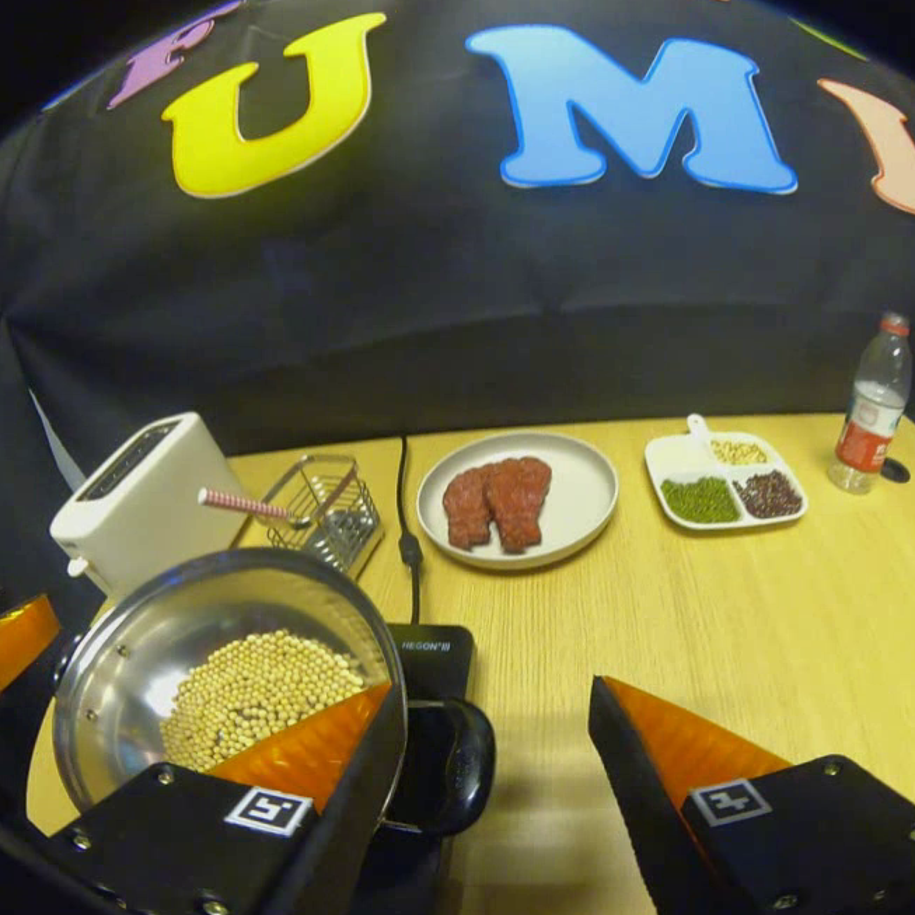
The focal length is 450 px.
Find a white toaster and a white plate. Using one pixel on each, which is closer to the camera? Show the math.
White toaster: at (132, 524), depth ≈ 31.3 cm
White plate: at (580, 492), depth ≈ 45.1 cm
Depths: 31.3 < 45.1
Answer: white toaster
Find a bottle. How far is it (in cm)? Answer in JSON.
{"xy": [861, 443], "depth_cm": 33.8}
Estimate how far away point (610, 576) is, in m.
0.367
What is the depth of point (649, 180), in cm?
32.2
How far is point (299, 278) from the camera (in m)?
0.428
